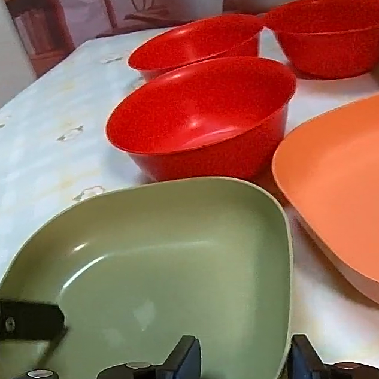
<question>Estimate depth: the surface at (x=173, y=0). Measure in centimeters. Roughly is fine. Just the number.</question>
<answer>69</answer>
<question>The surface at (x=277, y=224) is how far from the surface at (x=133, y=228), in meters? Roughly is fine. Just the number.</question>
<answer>0.08</answer>
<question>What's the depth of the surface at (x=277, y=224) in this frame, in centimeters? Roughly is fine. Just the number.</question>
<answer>18</answer>
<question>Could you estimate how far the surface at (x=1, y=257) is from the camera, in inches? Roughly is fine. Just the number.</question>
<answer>11</answer>
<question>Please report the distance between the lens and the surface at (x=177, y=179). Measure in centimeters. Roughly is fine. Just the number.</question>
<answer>23</answer>
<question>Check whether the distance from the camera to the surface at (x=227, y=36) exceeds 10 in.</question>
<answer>Yes.</answer>
